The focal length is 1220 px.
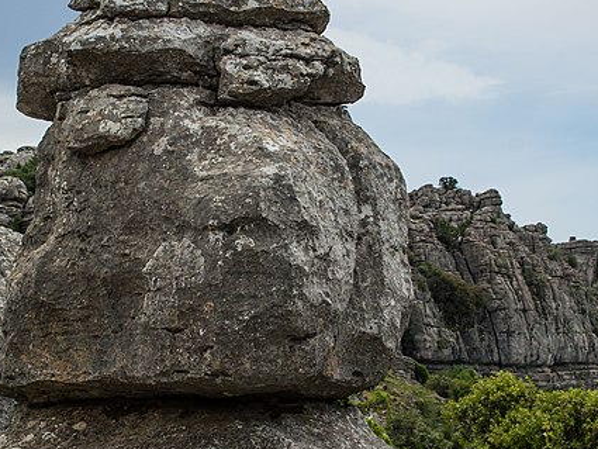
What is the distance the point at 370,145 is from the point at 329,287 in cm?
169

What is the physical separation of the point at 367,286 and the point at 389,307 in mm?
257

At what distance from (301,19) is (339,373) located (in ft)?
9.03

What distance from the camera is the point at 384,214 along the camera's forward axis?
921 cm

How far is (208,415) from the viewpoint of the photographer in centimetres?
834

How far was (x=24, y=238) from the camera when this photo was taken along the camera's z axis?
8984 millimetres

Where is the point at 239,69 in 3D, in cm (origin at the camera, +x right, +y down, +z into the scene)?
(-42, -110, 861)

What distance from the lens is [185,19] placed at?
350 inches

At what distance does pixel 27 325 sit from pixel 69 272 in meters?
0.52

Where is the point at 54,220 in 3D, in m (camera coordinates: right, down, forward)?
(-1.75, -0.03, 8.68)

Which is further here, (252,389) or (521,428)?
(521,428)

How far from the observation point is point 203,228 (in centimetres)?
793

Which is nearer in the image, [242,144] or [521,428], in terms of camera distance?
[242,144]

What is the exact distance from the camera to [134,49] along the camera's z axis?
8.60 metres

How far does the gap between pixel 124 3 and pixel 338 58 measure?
1.65 meters

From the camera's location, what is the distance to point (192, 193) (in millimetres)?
8087

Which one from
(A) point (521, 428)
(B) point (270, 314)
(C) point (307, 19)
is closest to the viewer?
(B) point (270, 314)

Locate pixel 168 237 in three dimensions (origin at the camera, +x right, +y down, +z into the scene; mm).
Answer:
(-870, 84, 8095)

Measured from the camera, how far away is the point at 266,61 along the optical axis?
8.72 meters

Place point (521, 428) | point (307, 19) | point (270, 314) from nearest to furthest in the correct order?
point (270, 314)
point (307, 19)
point (521, 428)

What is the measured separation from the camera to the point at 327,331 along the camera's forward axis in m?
8.16

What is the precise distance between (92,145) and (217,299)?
1519 mm
